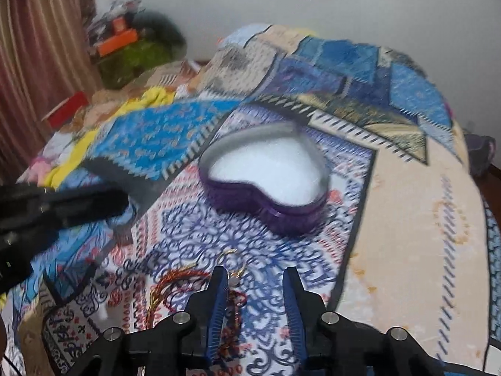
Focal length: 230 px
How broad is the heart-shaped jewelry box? Around 9.3 cm.
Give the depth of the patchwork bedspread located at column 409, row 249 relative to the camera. Around 15.7 cm.
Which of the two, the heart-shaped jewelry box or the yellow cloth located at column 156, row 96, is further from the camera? The yellow cloth.
